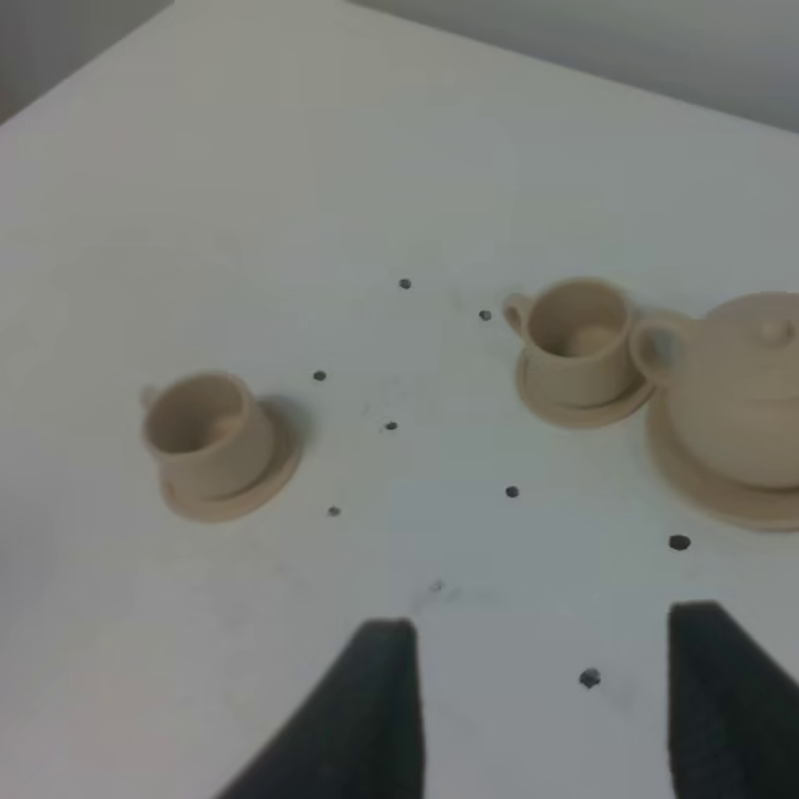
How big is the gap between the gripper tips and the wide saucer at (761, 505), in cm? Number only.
33.3

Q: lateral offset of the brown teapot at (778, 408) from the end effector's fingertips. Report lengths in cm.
right: 11.6

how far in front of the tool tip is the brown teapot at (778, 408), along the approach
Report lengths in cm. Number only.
26.5

